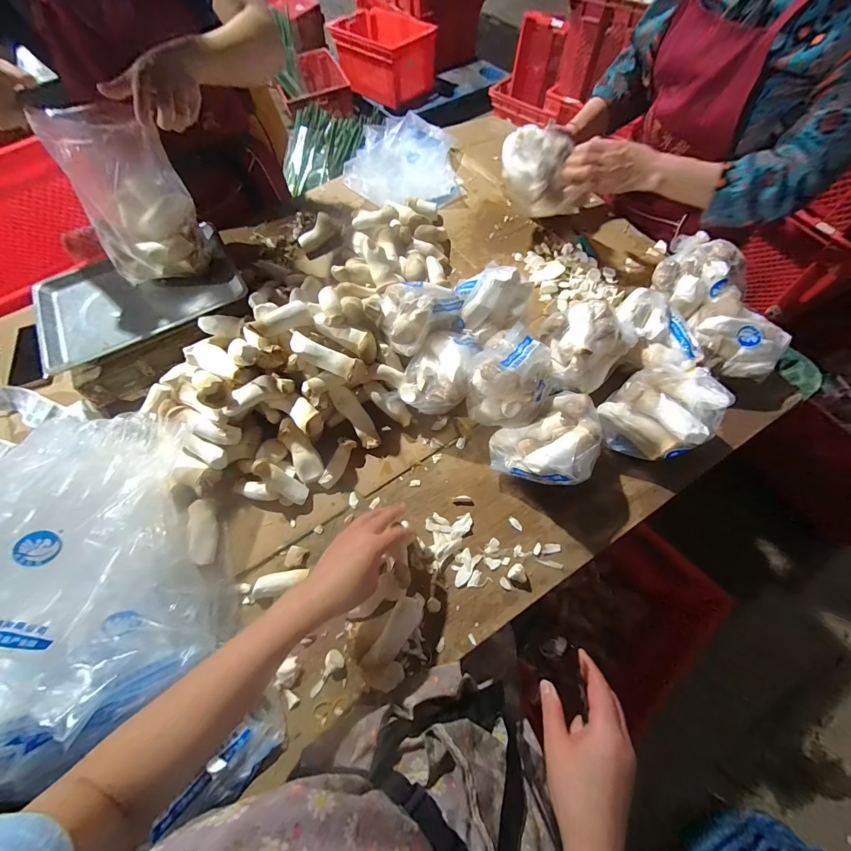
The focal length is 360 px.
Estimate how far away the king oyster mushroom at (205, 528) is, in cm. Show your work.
Edges: (200, 499), (206, 565)
Physical size ≈ 10.0 cm
Size in the image = sqrt((206 - 200)^2 + (565 - 499)^2) = 66 px
Distance = focal length * physical size / size in the image = 360 * 10.0 / 66 = 54.5 cm
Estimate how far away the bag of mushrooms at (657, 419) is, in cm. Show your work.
Edges: (597, 407), (729, 407)
Physical size ≈ 19.8 cm
Size in the image = 729 - 597 = 132 px
Distance = focal length * physical size / size in the image = 360 * 19.8 / 132 = 54.0 cm
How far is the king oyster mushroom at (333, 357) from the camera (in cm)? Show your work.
Edges: (290, 341), (366, 376)
Physical size ≈ 13.0 cm
Size in the image = sqrt((366 - 290)^2 + (376 - 341)^2) = 84 px
Distance = focal length * physical size / size in the image = 360 * 13.0 / 84 = 55.7 cm
